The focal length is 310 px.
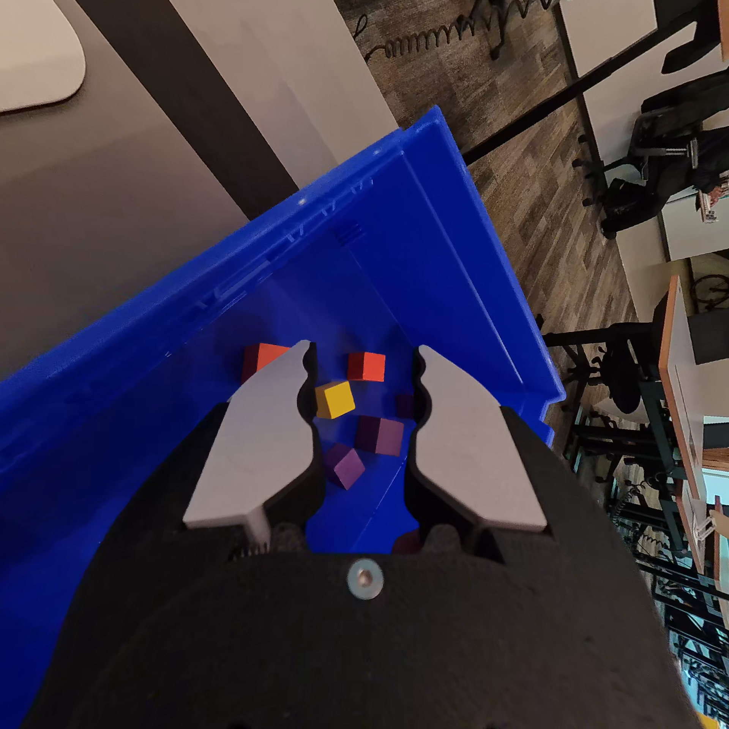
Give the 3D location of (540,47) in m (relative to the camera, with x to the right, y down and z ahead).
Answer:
(1.481, -2.663, 2.568)

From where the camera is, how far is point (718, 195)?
8.785 ft

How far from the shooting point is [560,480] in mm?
71

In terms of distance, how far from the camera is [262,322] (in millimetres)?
194

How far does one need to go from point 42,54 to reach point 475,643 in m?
0.256

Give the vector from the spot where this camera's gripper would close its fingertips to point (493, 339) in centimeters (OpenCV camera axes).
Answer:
(9.6, -1.1, 8.4)

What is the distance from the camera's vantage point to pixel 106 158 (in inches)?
5.97

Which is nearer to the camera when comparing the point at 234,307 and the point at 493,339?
the point at 234,307

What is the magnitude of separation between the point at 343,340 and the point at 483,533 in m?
0.182

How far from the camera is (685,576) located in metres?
3.010

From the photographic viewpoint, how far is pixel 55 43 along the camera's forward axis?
13.9cm

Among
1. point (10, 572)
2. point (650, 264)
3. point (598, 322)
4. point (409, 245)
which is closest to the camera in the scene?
point (10, 572)

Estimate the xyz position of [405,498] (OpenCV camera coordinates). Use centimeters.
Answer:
(1.1, 3.5, 7.9)

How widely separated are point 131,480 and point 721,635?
21.877ft

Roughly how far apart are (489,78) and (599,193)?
204.3 cm

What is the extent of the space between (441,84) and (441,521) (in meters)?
2.302

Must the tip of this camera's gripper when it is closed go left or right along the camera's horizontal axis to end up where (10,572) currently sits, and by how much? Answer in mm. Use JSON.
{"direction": "left", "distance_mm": 145}

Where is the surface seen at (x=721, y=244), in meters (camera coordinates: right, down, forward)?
(5.801, -1.948, 4.974)

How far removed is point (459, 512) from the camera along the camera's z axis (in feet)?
0.213

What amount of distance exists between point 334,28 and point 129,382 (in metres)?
0.306

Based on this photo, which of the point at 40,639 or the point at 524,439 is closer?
the point at 524,439

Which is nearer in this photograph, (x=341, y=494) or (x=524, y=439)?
(x=524, y=439)

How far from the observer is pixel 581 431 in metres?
2.545

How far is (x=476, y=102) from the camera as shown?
1901 millimetres

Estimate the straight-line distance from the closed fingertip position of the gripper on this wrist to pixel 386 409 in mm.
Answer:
120

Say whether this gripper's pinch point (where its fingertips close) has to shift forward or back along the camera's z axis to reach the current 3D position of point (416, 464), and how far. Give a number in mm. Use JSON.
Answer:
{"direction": "back", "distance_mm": 71}

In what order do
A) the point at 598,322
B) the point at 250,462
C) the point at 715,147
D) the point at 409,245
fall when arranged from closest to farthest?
1. the point at 250,462
2. the point at 409,245
3. the point at 715,147
4. the point at 598,322
